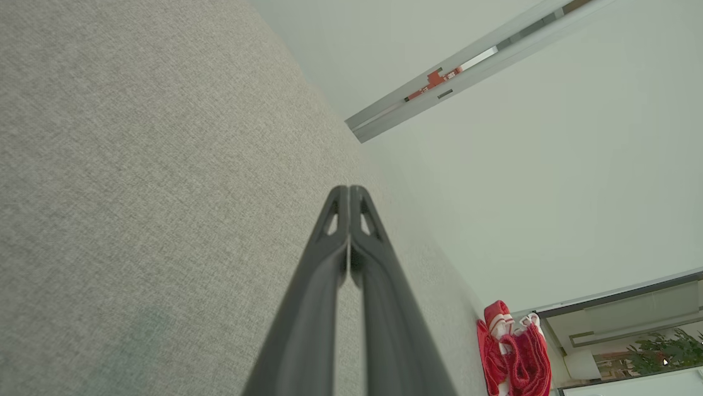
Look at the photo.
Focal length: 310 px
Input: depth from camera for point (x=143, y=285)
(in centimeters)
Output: 14.9 cm
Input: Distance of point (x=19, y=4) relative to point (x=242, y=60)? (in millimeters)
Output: 163 mm
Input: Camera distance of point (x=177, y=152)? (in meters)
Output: 0.187 m
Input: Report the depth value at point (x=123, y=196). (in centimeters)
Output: 15.3 cm
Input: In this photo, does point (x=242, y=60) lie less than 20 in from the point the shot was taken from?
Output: Yes
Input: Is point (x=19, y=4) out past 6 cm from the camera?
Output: Yes
